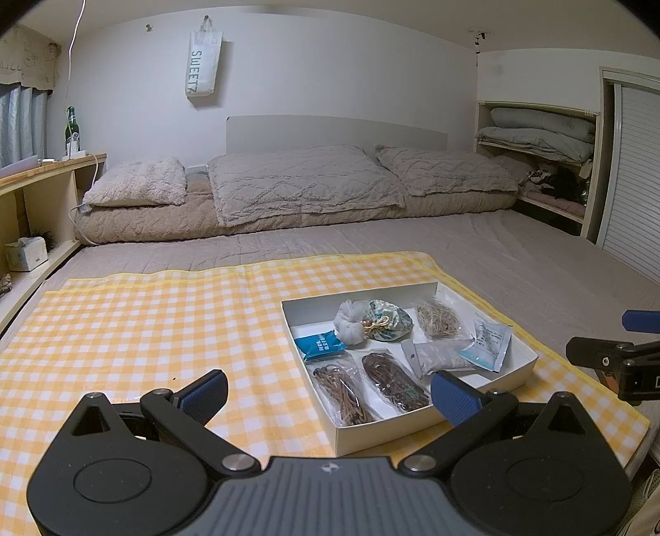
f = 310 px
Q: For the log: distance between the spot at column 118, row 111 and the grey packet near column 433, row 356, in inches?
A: 57.5 inches
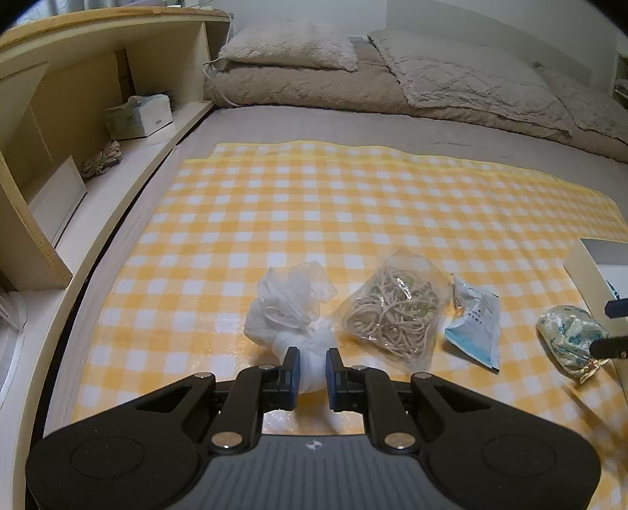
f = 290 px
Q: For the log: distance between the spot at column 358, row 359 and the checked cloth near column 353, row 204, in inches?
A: 8.8 inches
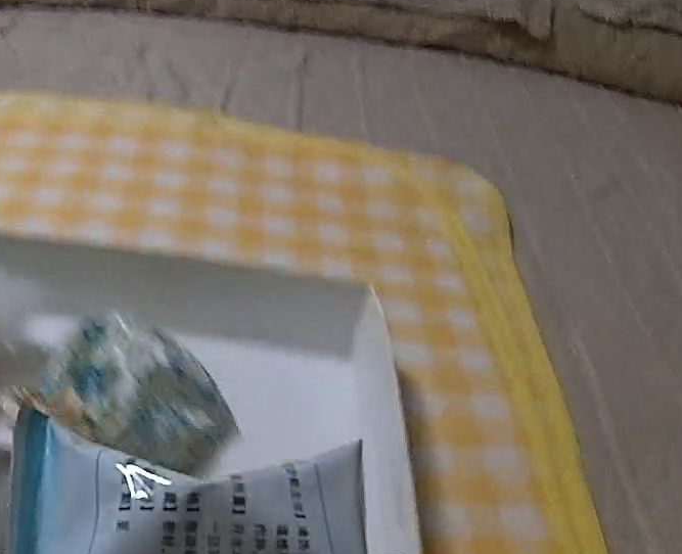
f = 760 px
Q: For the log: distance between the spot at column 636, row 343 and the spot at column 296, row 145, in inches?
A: 12.0 inches
